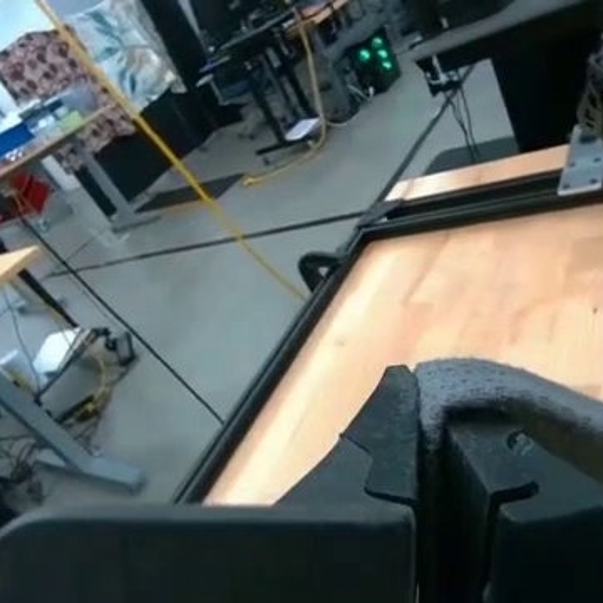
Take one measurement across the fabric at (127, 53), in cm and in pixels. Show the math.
True size ≈ 57.0 cm
Edge pixels: (103, 70), (152, 37)
Apparent size = √((152 - 103)² + (70 - 37)²) = 59 px
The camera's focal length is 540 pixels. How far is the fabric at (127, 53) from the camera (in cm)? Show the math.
Distance = focal length · true size / apparent size = 540 · 57.0 / 59 = 521.7 cm
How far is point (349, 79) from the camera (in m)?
5.271
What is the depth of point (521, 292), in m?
0.593
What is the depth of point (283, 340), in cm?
69.4
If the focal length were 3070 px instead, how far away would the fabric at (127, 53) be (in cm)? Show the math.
Distance = focal length · true size / apparent size = 3070 · 57.0 / 59 = 2965.9 cm
